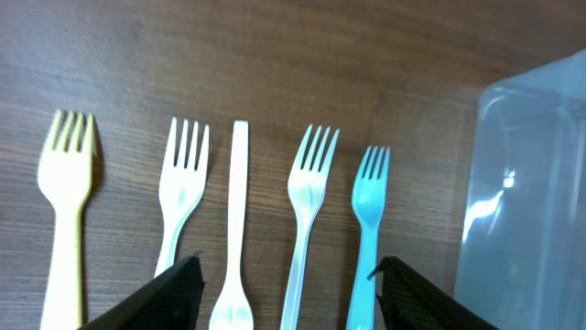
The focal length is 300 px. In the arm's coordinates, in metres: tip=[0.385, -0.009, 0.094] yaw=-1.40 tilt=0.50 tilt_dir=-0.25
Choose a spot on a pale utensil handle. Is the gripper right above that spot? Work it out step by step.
Pale utensil handle: pixel (61, 307)
Where the gripper would land: (257, 215)
Offset right in the image ≈ -0.114 m
Offset up in the image ≈ -0.050 m
Image right, in the arm's axes = (cos(yaw), sin(yaw)) = (cos(-1.40), sin(-1.40)) = (0.170, -0.985)
Image up, in the arm's axes = (-sin(yaw), cos(yaw)) = (0.985, 0.170)
Move = offset right × image right + offset up × image up = -0.114 × (0.170, -0.985) + (-0.050) × (0.985, 0.170) = (-0.069, 0.104) m
Target = tip + move = (0.385, -0.009) + (-0.069, 0.104) = (0.316, 0.095) m
Distance to move = √((-0.069)² + 0.104²) = 0.125 m
Lined up (within 0.02 m)? 0.125 ≥ 0.02, so no
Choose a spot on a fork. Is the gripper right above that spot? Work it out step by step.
Fork: pixel (181, 183)
Where the gripper would land: (257, 215)
Offset right in the image ≈ -0.048 m
Offset up in the image ≈ 0.022 m
Image right, in the arm's axes = (cos(yaw), sin(yaw)) = (cos(-1.40), sin(-1.40)) = (0.170, -0.985)
Image up, in the arm's axes = (-sin(yaw), cos(yaw)) = (0.985, 0.170)
Move = offset right × image right + offset up × image up = -0.048 × (0.170, -0.985) + 0.022 × (0.985, 0.170) = (0.014, 0.051) m
Target = tip + move = (0.385, -0.009) + (0.014, 0.051) = (0.399, 0.042) m
Distance to move = √(0.014² + 0.051²) = 0.053 m
Lined up (within 0.02 m)? 0.053 ≥ 0.02, so no
